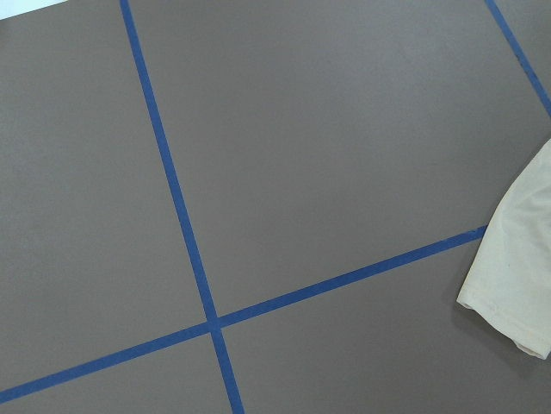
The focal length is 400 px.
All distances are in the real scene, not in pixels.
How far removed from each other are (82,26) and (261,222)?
306 millimetres

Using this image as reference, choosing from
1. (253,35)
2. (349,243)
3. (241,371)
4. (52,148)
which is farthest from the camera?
(253,35)

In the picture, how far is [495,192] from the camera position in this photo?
0.401 meters

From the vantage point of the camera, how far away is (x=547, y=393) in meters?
0.354

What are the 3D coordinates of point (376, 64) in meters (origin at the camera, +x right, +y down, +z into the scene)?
(0.110, -0.158, 0.437)

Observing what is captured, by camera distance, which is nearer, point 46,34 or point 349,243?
point 349,243

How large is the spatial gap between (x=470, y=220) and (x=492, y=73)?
0.168 m

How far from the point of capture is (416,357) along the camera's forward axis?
362mm

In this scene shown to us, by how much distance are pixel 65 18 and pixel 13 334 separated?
0.344 m

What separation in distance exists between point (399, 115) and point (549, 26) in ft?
0.691

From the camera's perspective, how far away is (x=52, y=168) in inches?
16.11

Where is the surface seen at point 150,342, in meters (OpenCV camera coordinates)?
(-0.115, 0.122, 0.366)

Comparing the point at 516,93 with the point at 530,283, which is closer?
the point at 530,283

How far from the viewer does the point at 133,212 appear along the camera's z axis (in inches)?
15.63

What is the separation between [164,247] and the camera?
0.388m

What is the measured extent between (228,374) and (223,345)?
0.026 meters

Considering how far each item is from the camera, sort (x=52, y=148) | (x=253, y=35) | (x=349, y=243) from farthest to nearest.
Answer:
(x=253, y=35) > (x=52, y=148) > (x=349, y=243)

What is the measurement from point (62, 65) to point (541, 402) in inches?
22.87

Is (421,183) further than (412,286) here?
Yes

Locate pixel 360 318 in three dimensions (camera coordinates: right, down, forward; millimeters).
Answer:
(78, 101, 371)

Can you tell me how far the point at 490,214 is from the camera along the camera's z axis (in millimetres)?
395

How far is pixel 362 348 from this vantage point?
1.195ft

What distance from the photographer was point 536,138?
1.361ft
